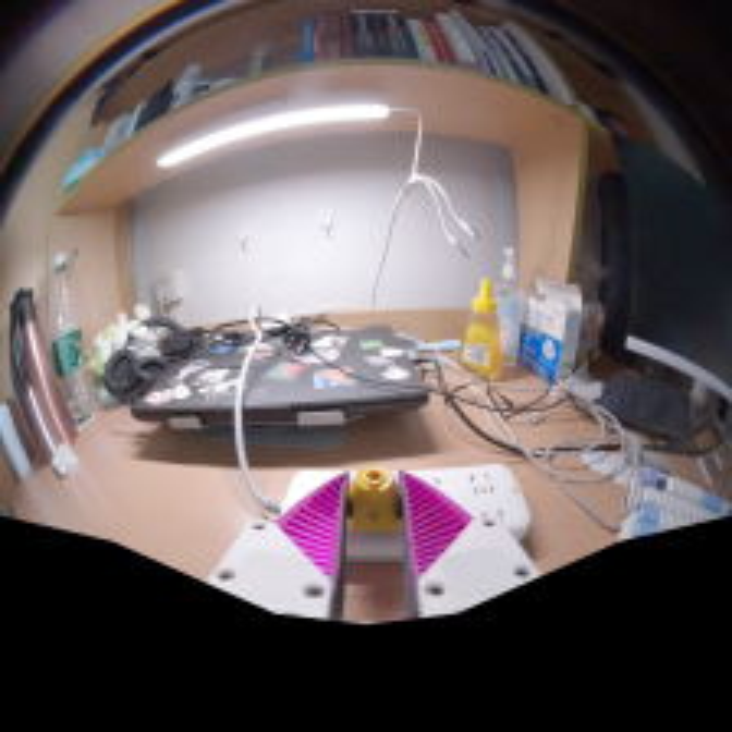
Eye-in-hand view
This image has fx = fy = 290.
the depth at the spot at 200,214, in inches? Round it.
23 in.

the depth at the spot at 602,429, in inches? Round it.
10 in.

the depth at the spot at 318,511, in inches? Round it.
4 in.

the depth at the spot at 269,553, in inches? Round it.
3 in.

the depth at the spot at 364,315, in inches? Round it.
21 in.

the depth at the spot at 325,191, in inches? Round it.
23 in.

